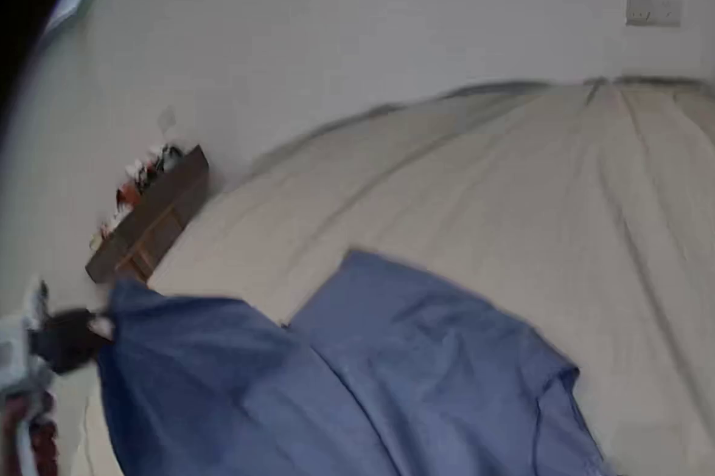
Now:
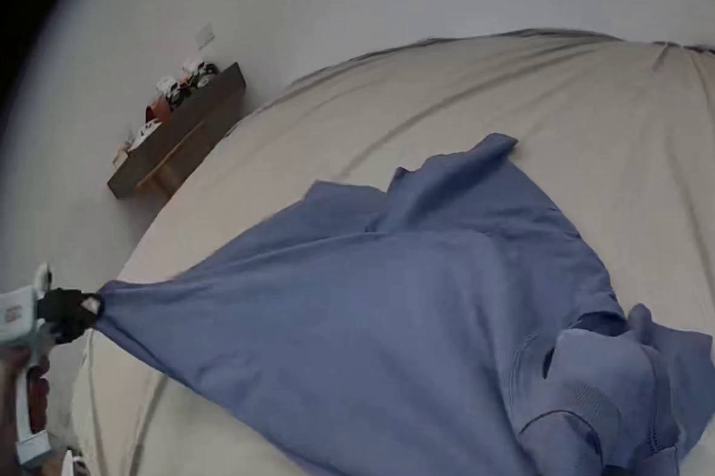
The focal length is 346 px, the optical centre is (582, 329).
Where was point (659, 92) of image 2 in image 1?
[590, 128]
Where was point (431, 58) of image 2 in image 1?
[379, 128]
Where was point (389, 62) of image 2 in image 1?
[340, 136]
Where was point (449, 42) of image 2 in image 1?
[394, 110]
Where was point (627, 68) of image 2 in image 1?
[559, 111]
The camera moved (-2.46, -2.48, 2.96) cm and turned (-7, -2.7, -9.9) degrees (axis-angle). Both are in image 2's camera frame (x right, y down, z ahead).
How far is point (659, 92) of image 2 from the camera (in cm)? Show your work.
In image 1: (590, 128)
Lens distortion: too large to triangulate
Depth by eye ~ 55.9 cm
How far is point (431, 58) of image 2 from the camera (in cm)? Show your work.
In image 1: (379, 128)
Lens distortion: too large to triangulate
Depth by eye ~ 72.3 cm
